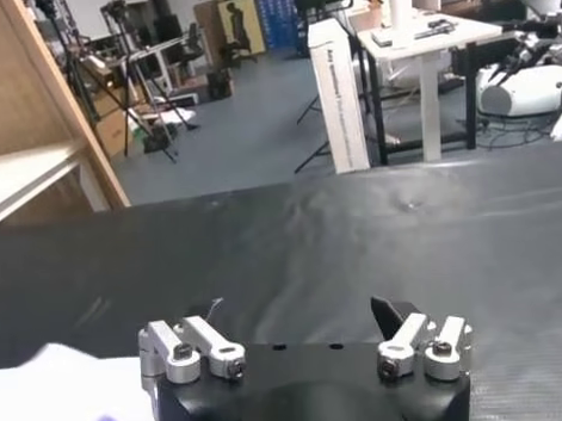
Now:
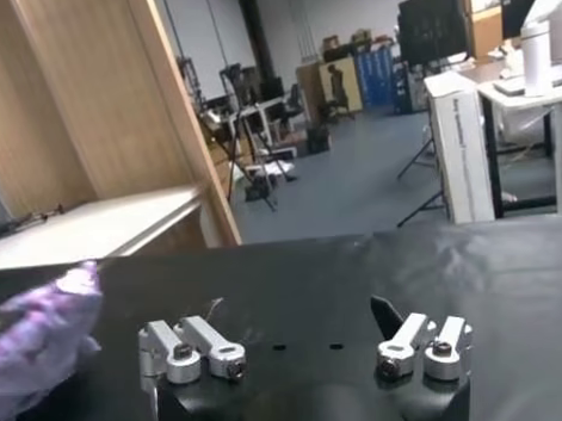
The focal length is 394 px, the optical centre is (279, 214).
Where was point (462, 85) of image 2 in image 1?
[335, 35]
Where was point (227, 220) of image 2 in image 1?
[109, 179]
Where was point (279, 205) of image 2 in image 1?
[180, 156]
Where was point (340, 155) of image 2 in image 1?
[242, 101]
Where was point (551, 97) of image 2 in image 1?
[412, 49]
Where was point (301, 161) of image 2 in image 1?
[202, 108]
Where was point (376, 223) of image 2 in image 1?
[275, 170]
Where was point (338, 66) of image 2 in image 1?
[237, 4]
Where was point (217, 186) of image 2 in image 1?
[94, 144]
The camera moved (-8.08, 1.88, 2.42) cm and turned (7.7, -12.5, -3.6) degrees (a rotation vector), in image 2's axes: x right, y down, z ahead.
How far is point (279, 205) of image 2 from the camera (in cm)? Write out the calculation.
Match in image 1: (180, 156)
Lens distortion: small
Without the rotation = (180, 156) rotated by (-7.7, 12.5, 3.6) degrees = (271, 207)
Parallax in x = 271 - 279 = -8 px, too small to triangulate
Depth ≈ 365.4 cm
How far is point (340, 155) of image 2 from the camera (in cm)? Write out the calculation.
Match in image 1: (242, 101)
Lens distortion: small
Without the rotation = (242, 101) rotated by (-7.7, 12.5, 3.6) degrees = (334, 157)
Parallax in x = 334 - 340 = -6 px, too small to triangulate
Depth ≈ 481.5 cm
